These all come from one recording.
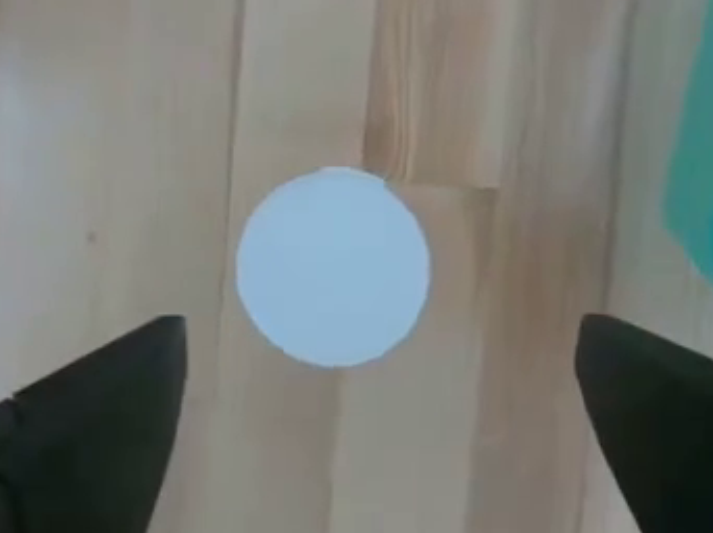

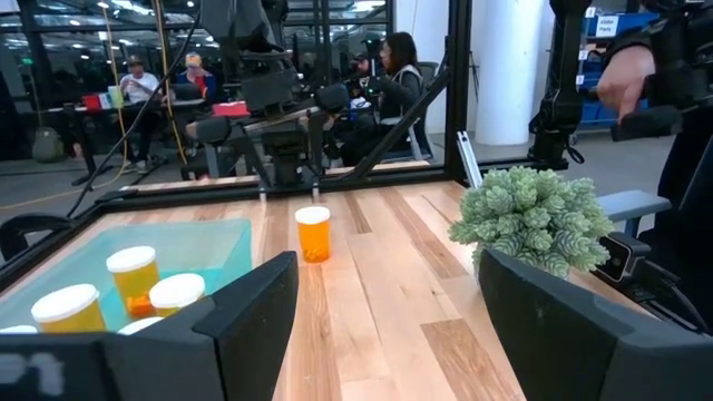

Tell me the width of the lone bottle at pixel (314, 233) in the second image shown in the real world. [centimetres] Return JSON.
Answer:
{"answer_cm": 4.3}
